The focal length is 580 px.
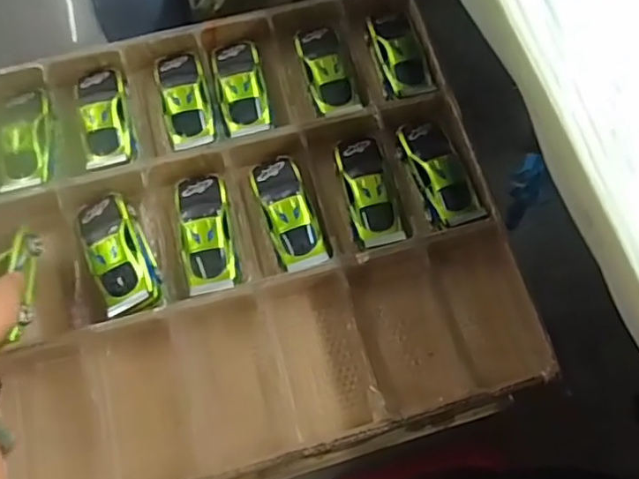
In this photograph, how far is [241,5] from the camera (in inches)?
32.33

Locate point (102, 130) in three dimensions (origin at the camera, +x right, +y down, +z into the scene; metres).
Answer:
(-0.222, -0.112, 0.624)

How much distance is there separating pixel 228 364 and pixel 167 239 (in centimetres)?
13.9

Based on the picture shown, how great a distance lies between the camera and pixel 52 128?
0.639 m

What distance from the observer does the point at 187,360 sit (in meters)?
0.561

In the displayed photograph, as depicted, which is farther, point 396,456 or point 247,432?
point 396,456

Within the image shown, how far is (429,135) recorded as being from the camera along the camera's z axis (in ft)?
2.009

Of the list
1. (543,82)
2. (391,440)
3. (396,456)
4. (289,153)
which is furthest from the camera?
(396,456)

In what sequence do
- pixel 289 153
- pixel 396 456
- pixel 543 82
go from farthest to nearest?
pixel 396 456
pixel 289 153
pixel 543 82

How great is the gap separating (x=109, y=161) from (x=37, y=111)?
111 mm

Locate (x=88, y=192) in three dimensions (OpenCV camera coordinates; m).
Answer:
(-0.224, -0.046, 0.593)

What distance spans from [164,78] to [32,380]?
330 mm

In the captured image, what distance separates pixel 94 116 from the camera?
61.9 centimetres

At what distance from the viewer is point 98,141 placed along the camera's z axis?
62.6cm

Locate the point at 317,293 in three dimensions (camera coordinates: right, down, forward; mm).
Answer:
(-1, 53, 577)

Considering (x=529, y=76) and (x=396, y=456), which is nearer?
(x=529, y=76)

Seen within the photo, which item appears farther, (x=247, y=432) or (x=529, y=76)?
(x=247, y=432)

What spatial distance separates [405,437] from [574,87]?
0.339 m

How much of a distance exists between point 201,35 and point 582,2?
403 mm

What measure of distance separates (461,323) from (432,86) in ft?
0.835

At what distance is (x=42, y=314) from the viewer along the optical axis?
1.962 ft

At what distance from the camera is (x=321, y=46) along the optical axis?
0.654m

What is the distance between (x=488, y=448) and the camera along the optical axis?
2.853 ft
